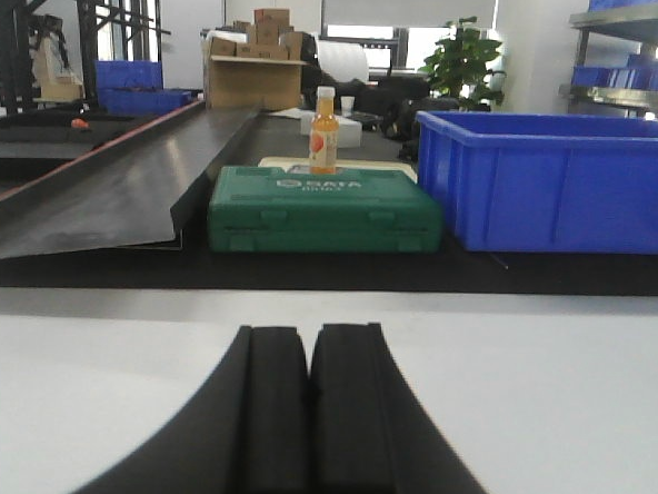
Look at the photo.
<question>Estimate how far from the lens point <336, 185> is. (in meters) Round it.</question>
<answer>About 0.89m.</answer>
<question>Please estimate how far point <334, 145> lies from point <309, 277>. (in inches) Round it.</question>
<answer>About 21in.</answer>
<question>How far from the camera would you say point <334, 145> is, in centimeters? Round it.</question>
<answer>About 125cm.</answer>
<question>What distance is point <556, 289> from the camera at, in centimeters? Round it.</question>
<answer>About 80cm.</answer>
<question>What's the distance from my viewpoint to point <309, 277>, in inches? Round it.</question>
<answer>About 31in.</answer>
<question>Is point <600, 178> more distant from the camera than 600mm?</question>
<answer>Yes.</answer>
